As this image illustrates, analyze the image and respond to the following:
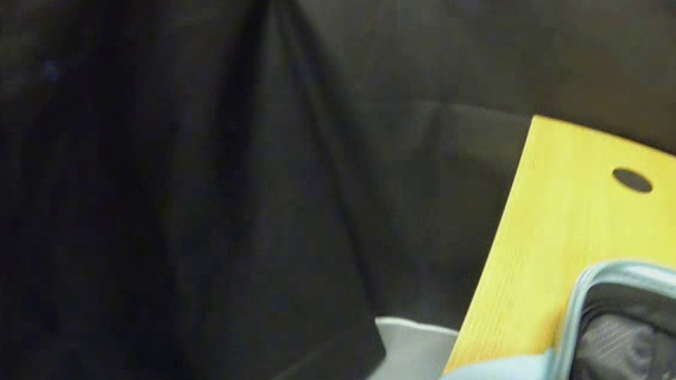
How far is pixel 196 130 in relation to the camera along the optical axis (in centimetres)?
48.4

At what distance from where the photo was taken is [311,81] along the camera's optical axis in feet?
1.985

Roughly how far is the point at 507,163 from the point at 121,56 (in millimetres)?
597

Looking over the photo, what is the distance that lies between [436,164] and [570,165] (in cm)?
28.2

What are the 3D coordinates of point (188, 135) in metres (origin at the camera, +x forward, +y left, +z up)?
(0.477, 0.196, 0.091)

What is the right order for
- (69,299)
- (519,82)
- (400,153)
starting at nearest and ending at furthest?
(69,299), (519,82), (400,153)

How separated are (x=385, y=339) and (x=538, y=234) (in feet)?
2.122

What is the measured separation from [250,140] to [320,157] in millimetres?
132

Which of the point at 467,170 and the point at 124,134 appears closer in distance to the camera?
the point at 124,134

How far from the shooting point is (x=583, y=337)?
0.173m

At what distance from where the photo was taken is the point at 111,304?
42.2 centimetres

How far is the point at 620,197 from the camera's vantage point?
13.35 inches

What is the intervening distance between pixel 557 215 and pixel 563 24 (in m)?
0.340

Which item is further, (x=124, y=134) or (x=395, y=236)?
(x=395, y=236)

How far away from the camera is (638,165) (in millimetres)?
400

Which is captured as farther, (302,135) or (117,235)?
(302,135)

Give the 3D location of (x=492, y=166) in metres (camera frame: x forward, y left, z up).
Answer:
(0.613, -0.258, 0.055)

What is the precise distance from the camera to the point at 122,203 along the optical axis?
16.89 inches

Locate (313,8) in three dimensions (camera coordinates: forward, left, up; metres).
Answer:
(0.579, 0.050, 0.355)

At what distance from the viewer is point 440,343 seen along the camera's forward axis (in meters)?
0.795

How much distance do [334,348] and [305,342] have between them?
76 mm

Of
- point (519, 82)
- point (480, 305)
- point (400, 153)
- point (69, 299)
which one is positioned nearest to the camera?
point (480, 305)

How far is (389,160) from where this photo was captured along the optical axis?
2.293ft
